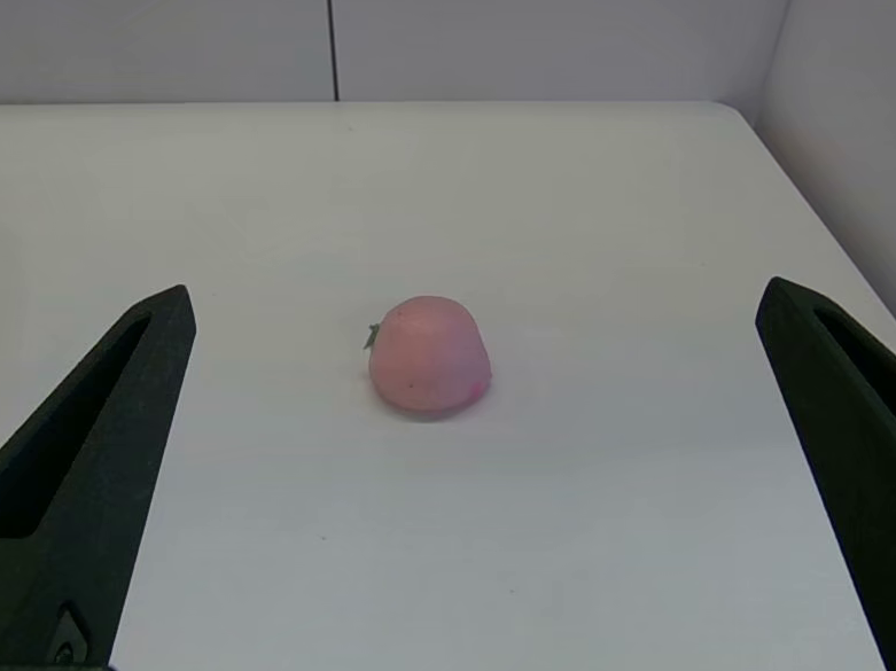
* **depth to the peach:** 351 mm.
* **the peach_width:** 58 mm.
